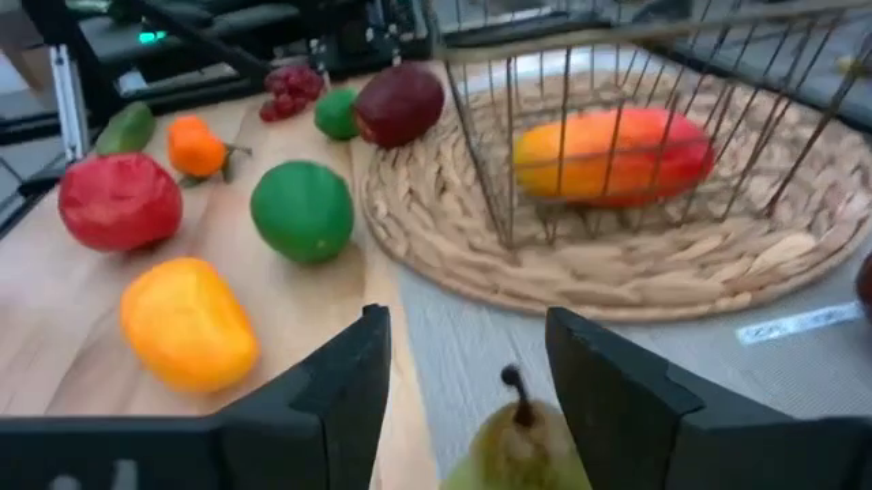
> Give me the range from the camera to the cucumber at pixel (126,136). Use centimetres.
51.3 cm, roughly.
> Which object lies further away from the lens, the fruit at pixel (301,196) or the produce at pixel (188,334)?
The more distant is the fruit.
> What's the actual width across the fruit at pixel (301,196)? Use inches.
It measures about 2.9 in.
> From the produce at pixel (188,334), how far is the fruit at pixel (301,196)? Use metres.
It comes to 0.108 m.
